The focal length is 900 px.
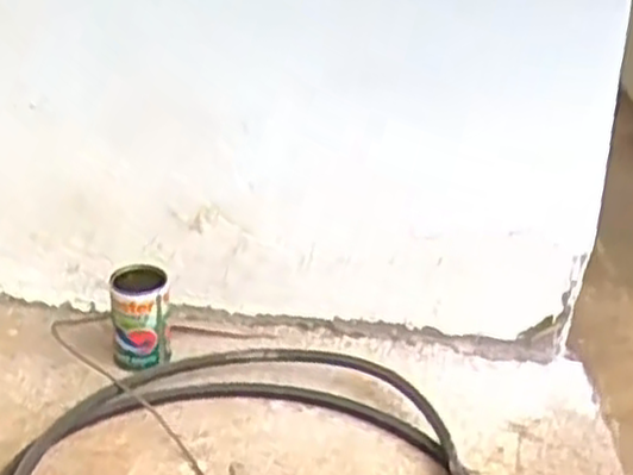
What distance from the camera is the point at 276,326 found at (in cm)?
90.7

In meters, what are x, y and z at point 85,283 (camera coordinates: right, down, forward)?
(-0.233, 0.047, 0.907)

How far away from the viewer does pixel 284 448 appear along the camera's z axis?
2.470 feet

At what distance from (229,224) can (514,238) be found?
0.899 feet

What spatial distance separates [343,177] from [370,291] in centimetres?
18.0

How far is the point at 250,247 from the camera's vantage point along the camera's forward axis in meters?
0.899

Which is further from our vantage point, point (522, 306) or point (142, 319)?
point (522, 306)

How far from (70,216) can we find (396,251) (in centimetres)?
32.1

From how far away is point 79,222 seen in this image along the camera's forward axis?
885mm

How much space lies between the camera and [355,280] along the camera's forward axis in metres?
0.913

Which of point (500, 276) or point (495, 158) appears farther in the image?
point (500, 276)

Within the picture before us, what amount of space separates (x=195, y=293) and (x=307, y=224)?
0.462 feet

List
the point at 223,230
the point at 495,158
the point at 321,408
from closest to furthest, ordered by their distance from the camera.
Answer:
the point at 495,158 < the point at 321,408 < the point at 223,230

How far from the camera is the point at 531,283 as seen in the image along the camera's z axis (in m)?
0.921

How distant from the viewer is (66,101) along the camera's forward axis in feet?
2.742

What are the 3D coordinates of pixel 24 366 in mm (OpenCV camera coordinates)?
(-269, 118, 827)

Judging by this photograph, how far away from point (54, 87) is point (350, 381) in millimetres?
384

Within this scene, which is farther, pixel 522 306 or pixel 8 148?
pixel 522 306

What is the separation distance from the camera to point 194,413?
0.785 metres

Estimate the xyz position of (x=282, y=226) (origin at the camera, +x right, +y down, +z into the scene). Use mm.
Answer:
(-33, -10, 872)

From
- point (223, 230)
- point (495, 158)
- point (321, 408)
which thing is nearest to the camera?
point (495, 158)

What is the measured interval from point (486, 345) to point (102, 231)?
1.303 ft

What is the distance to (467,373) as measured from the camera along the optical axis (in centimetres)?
88.0
